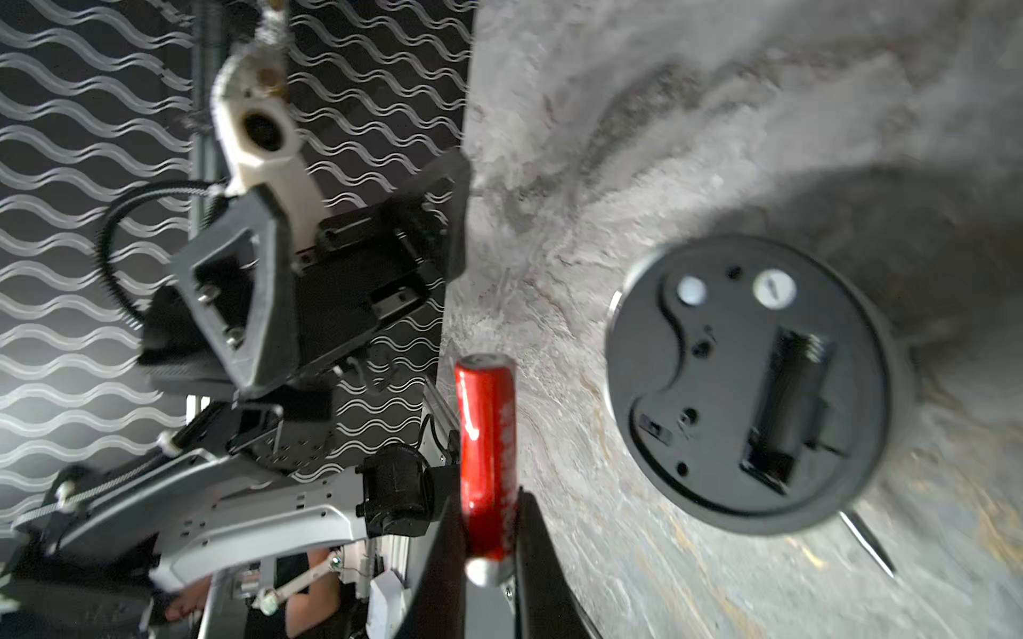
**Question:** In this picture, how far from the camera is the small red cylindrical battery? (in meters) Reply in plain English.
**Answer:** The small red cylindrical battery sits about 0.073 m away.

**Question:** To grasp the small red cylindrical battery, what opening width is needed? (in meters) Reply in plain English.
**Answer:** Just about 0.012 m.

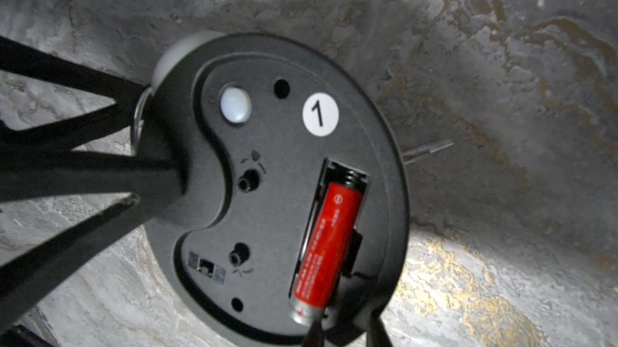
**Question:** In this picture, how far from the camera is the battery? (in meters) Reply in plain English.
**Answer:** The battery sits about 0.093 m away.

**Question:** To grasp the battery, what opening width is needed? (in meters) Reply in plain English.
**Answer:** Just about 0.014 m.

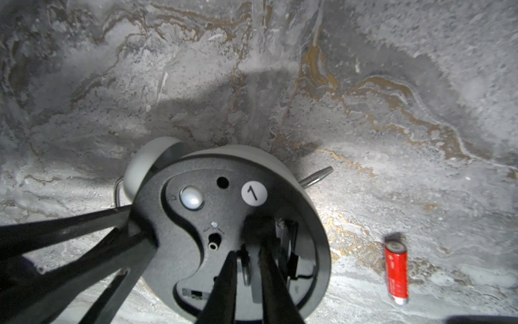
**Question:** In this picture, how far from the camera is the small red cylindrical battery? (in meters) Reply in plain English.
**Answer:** The small red cylindrical battery sits about 0.136 m away.

